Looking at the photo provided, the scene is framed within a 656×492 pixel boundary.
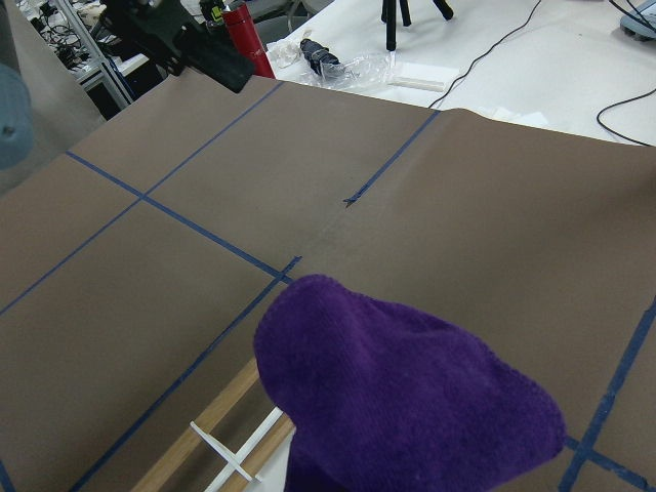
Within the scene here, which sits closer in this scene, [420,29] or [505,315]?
[505,315]

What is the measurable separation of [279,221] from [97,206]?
42.7 centimetres

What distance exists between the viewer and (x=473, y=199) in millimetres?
644

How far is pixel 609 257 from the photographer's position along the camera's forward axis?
0.523 meters

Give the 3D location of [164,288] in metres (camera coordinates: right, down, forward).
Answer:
(-0.247, 0.066, 0.711)

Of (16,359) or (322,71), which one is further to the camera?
(322,71)

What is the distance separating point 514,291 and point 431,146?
11.91 inches

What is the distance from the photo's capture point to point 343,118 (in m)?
0.877

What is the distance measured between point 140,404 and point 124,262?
28.1cm

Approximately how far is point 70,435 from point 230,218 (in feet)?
1.223

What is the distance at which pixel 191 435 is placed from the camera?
37.5 cm

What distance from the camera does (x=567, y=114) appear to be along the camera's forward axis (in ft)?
2.820

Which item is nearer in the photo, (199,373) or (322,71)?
(199,373)

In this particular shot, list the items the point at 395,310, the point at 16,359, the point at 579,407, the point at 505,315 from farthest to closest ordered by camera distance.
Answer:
1. the point at 16,359
2. the point at 505,315
3. the point at 579,407
4. the point at 395,310

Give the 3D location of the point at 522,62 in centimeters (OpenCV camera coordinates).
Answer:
(41.3, -39.1, 101.4)

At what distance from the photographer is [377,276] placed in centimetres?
60.3

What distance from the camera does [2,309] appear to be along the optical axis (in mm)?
797

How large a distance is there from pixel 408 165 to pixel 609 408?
42.9cm

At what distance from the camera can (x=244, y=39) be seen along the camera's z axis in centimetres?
114.9

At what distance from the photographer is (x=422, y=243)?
61.7cm

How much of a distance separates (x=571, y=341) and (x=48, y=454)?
2.009 feet

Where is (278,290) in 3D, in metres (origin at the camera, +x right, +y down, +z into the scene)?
(-0.069, 0.062, 0.638)

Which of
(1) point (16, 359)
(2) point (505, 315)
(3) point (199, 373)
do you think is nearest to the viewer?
(2) point (505, 315)
